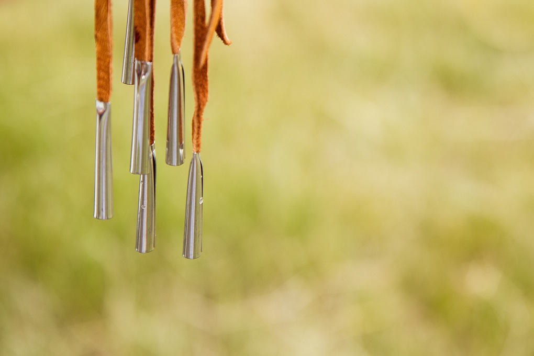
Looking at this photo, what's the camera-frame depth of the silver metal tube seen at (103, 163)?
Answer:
30.7 cm
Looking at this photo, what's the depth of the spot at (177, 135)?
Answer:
31.5 cm
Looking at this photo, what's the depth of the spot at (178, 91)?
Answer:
31.0 cm
